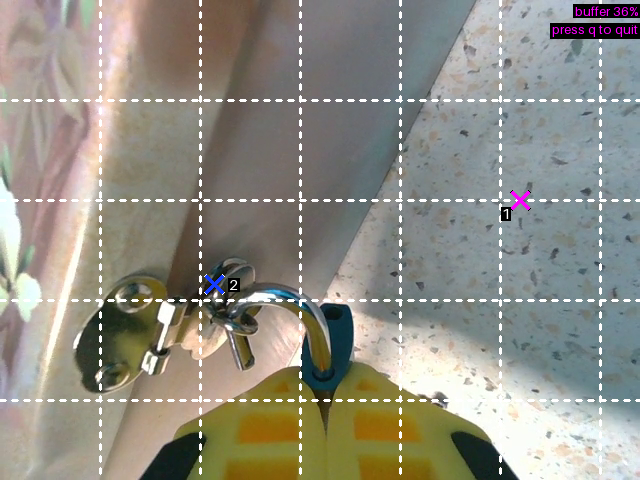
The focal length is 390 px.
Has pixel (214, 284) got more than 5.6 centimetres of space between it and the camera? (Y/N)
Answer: Y.
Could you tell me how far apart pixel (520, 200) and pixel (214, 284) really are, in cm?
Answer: It's about 7.8 centimetres.
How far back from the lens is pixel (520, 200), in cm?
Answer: I'd estimate 10.0 centimetres.
